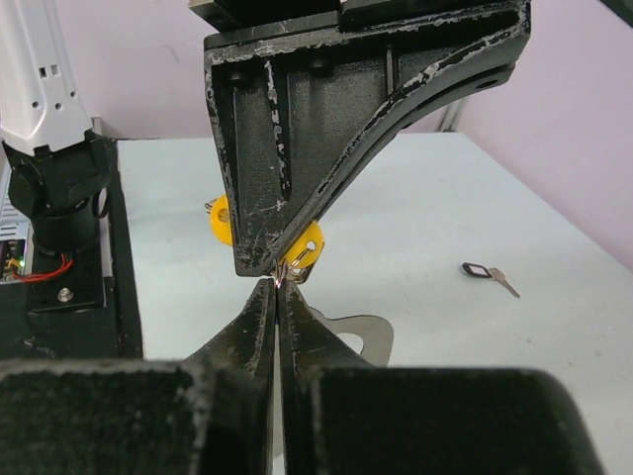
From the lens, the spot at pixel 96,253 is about 46 cm away.
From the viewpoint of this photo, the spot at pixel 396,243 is 61 cm away.
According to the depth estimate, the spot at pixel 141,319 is 43 cm from the camera.
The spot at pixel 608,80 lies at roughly 69 cm from the camera.
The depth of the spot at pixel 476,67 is 13 cm.
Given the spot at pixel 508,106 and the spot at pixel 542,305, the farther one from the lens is the spot at pixel 508,106.
